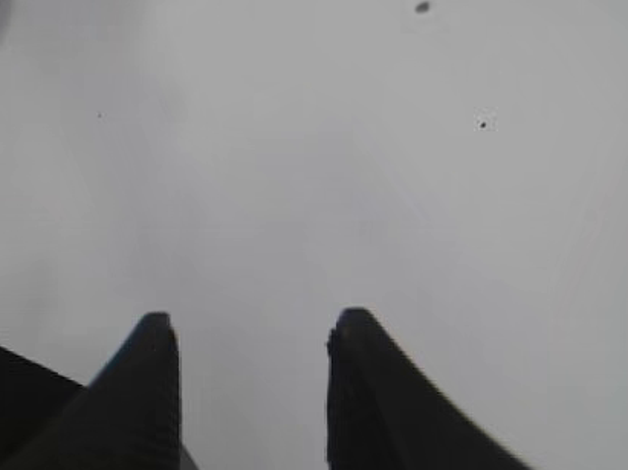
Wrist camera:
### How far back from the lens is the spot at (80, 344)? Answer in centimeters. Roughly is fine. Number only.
36

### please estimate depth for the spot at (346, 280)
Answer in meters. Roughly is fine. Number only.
0.37

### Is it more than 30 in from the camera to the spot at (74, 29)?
nope

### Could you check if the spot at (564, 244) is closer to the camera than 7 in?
nope

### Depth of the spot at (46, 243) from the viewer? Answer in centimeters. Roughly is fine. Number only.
36

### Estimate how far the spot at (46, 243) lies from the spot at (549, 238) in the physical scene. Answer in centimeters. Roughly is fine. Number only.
24

